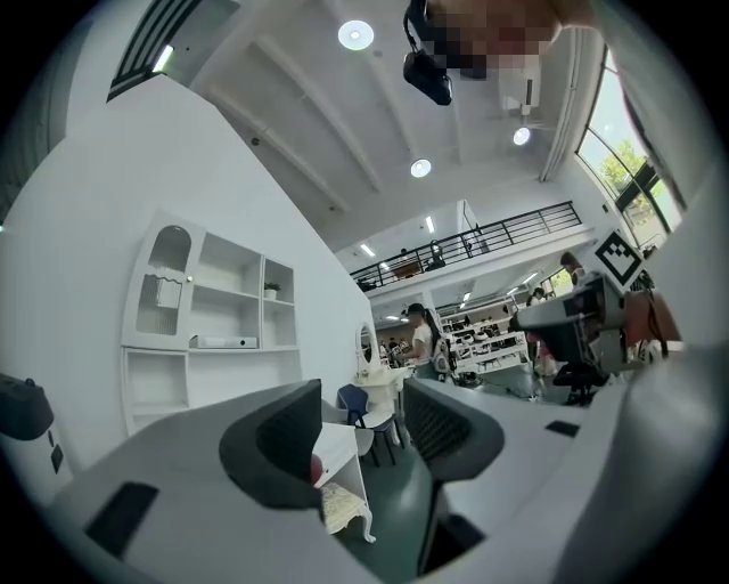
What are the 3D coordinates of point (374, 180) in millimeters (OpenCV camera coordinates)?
(354, -3870, 5227)

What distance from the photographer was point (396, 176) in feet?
17.279

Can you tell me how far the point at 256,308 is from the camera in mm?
970

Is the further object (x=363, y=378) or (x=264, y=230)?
(x=363, y=378)

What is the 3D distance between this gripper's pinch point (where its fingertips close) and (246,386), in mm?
1265

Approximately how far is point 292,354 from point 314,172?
5.701 m

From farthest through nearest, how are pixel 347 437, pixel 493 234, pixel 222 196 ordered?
pixel 493 234 > pixel 222 196 > pixel 347 437

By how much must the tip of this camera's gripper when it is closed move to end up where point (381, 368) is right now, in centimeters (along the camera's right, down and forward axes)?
(26.3, 112.3, 245.9)

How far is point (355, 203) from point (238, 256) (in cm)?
599.8

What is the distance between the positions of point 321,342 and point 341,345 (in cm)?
35.4

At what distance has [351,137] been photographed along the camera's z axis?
3.887m

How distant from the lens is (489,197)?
14.070 ft

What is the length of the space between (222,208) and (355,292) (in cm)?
214.0

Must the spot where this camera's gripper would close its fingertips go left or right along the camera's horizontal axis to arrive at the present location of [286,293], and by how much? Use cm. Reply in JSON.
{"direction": "left", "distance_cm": 61.2}

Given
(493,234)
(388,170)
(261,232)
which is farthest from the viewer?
(388,170)

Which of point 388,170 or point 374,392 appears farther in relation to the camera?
point 388,170

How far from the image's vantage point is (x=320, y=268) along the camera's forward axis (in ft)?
6.955

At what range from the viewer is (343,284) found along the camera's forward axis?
252.3 centimetres

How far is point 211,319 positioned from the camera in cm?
86.8

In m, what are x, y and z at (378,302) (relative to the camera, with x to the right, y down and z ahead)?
(0.458, 0.264, 5.234)

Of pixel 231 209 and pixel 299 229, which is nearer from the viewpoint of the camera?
pixel 231 209

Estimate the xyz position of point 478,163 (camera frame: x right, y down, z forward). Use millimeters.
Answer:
(3737, -4245, 4153)

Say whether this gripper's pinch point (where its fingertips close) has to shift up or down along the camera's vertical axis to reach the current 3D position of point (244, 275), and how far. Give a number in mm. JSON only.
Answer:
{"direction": "up", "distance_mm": 196}

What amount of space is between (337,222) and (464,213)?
4.804m

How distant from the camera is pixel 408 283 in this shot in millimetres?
4793

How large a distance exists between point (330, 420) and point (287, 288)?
1.268 metres

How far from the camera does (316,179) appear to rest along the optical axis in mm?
4826
